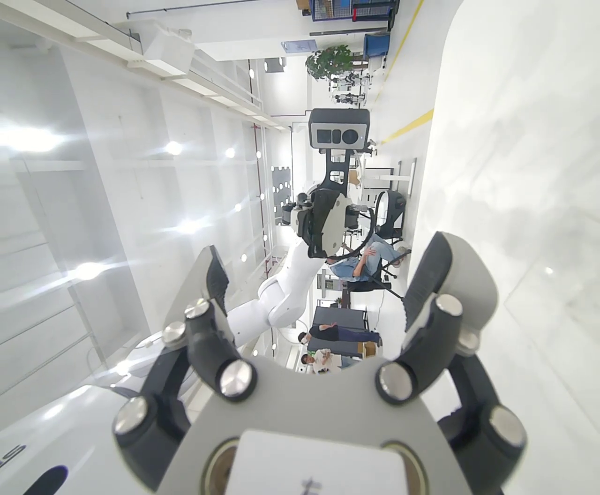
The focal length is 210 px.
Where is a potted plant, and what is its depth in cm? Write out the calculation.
Location: (334, 61)
Opposite edges: (307, 72), (351, 52)
Span in pixels = √((351 - 307)² + (72 - 52)²) = 48 px
Physical span ≈ 103.1 cm
Depth = focal length · physical span / span in pixels = 210 · 103.1 / 48 = 451.1 cm
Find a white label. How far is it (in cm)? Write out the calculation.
Location: (272, 463)
Opposite edges: (234, 462), (403, 462)
Span in pixels = 403 - 234 = 169 px
Physical span ≈ 3.6 cm
Depth = focal length · physical span / span in pixels = 210 · 3.6 / 169 = 4.5 cm
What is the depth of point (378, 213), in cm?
312.1
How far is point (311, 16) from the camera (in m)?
3.73
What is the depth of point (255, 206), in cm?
686.6
